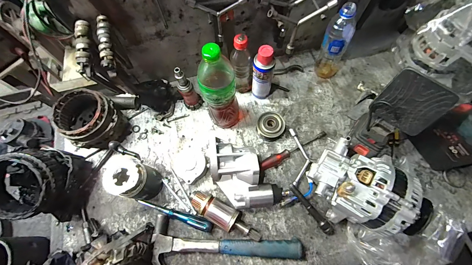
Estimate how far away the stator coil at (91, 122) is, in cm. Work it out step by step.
Edge pixels: (52, 120), (128, 120)
Physical size across the view ≈ 19.3 cm
Apparent size = 128 − 52 = 76 px
Focal length ≈ 220 px
Distance = focal length × physical size ÷ apparent size = 220 × 19.3 ÷ 76 = 55.9 cm
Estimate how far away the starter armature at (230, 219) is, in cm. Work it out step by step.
Edge pixels: (189, 196), (262, 236)
Physical size across the view ≈ 18.9 cm
Apparent size = √((262 − 189)² + (236 − 196)²) = 83 px
Distance = focal length × physical size ÷ apparent size = 220 × 18.9 ÷ 83 = 50.1 cm
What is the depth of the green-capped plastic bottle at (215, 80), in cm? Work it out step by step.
Edge pixels: (211, 42), (222, 128)
Physical size across the view ≈ 19.2 cm
Apparent size = √((222 − 211)² + (128 − 42)²) = 87 px
Distance = focal length × physical size ÷ apparent size = 220 × 19.2 ÷ 87 = 48.6 cm
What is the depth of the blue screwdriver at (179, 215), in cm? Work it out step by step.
Edge pixels: (136, 200), (212, 228)
Physical size across the view ≈ 19.1 cm
Apparent size = √((212 − 136)² + (228 − 200)²) = 81 px
Distance = focal length × physical size ÷ apparent size = 220 × 19.1 ÷ 81 = 51.9 cm
